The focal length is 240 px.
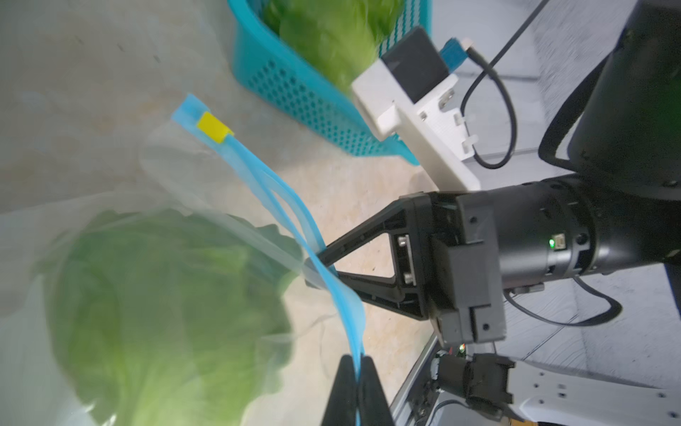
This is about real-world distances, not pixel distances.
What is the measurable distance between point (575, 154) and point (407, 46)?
90 mm

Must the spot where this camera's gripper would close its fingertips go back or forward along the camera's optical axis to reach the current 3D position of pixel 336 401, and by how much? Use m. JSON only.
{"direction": "back", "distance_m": 0.028}

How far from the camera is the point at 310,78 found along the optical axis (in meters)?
0.19

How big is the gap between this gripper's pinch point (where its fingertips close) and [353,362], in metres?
0.01

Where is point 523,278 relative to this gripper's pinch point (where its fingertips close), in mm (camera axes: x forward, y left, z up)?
(18, -84, 26)

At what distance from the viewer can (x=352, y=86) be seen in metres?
0.12

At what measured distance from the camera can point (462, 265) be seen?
0.09 metres

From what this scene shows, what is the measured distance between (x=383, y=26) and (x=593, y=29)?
0.37m

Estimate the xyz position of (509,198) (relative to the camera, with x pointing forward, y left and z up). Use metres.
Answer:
(0.117, -0.080, 0.011)

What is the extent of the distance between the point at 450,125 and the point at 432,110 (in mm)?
14

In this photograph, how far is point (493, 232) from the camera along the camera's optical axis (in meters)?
0.09

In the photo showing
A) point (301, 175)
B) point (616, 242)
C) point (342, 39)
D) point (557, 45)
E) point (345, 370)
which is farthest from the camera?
point (557, 45)

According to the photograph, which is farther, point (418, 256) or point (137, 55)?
point (137, 55)

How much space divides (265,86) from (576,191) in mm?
243

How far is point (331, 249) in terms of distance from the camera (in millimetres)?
142

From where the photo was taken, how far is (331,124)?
26.2cm

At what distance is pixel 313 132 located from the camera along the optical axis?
30.5cm

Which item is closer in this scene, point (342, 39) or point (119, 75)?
point (119, 75)

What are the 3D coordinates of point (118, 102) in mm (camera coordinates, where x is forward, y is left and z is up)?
(180, 173, 85)

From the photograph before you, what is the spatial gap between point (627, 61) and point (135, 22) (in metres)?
0.30

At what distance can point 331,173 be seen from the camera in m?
0.33

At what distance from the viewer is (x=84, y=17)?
0.562ft

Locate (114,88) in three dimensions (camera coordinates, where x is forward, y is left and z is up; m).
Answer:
(0.179, 0.175, 0.094)

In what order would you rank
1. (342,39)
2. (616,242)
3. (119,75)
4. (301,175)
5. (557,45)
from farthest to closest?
(557,45)
(301,175)
(342,39)
(119,75)
(616,242)

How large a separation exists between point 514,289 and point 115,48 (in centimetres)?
31.0

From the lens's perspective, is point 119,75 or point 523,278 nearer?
point 523,278

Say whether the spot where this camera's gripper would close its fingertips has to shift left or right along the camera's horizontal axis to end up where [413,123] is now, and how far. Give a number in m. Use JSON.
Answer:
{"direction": "right", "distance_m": 0.032}
